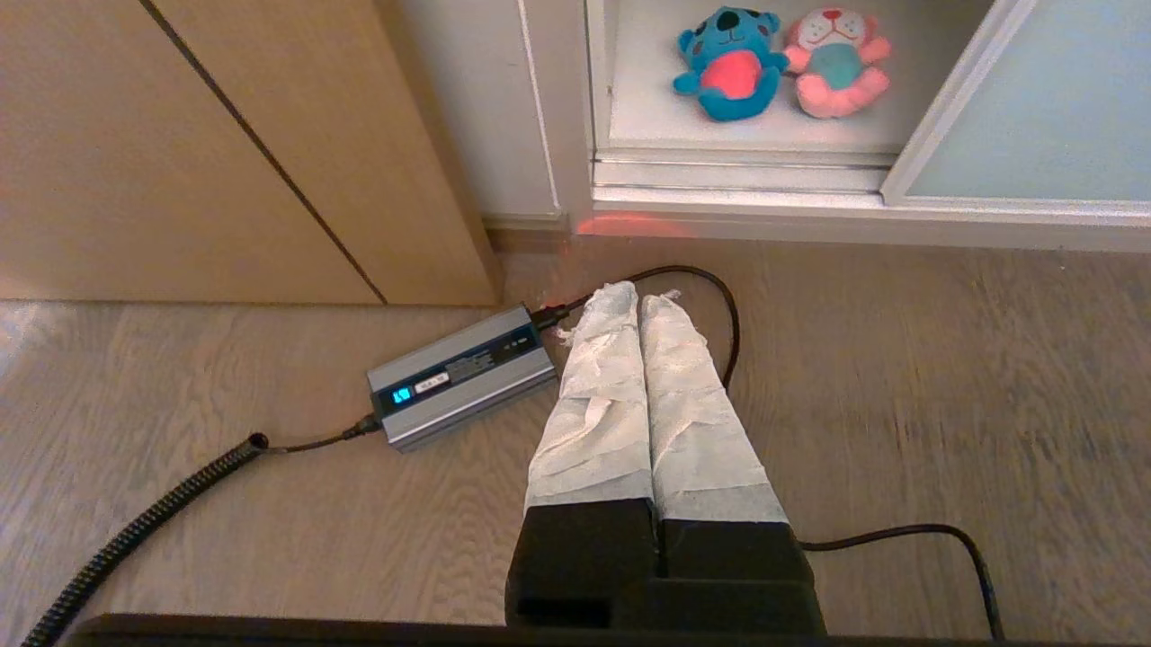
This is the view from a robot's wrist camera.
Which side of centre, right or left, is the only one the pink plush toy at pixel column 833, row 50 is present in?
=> Right
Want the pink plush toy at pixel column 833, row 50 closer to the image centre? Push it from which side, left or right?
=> Right
